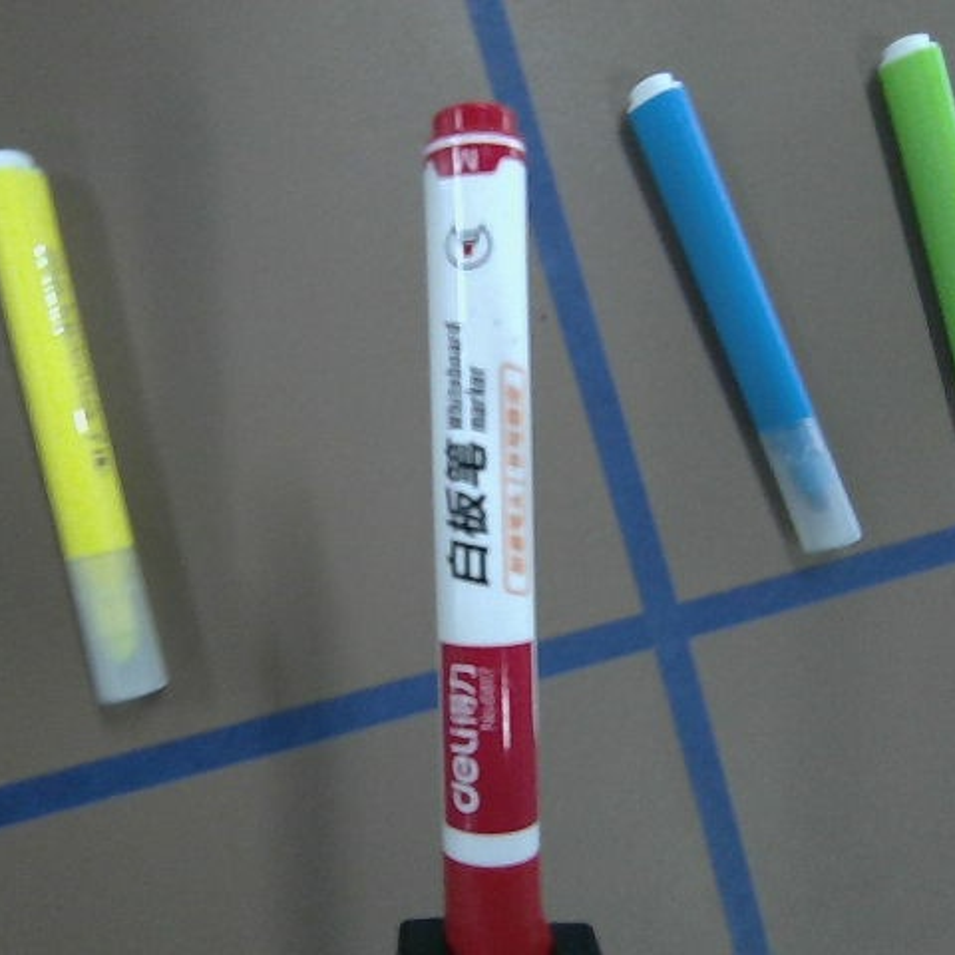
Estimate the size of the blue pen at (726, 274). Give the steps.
Real span ≈ 13.5 cm
Edges: (647, 77), (836, 546)
Span in the image = sqrt((836 - 647)^2 + (546 - 77)^2) = 506 px
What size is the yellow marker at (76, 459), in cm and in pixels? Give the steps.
Real span ≈ 13.2 cm
Edges: (1, 149), (134, 696)
Span in the image = sqrt((134 - 1)^2 + (696 - 149)^2) = 563 px
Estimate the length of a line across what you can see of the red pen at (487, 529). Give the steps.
Real span ≈ 1.4 cm
Edges: (436, 531), (532, 528)
Span in the image = sqrt((532 - 436)^2 + (531 - 528)^2) = 96 px
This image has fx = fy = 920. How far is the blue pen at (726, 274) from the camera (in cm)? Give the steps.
Depth = focal length * real span / span in the image = 920 * 13.5 / 506 = 24.5 cm
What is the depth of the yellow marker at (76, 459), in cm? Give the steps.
Depth = focal length * real span / span in the image = 920 * 13.2 / 563 = 21.6 cm
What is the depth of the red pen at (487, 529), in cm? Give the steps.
Depth = focal length * real span / span in the image = 920 * 1.4 / 96 = 13.4 cm
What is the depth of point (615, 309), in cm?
25.0
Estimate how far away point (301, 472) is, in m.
0.236
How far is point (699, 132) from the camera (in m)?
0.241
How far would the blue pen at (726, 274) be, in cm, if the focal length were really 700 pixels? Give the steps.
Depth = focal length * real span / span in the image = 700 * 13.5 / 506 = 18.7 cm
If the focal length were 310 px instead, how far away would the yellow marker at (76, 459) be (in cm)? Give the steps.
Depth = focal length * real span / span in the image = 310 * 13.2 / 563 = 7.3 cm
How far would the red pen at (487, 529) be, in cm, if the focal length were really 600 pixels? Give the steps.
Depth = focal length * real span / span in the image = 600 * 1.4 / 96 = 8.8 cm
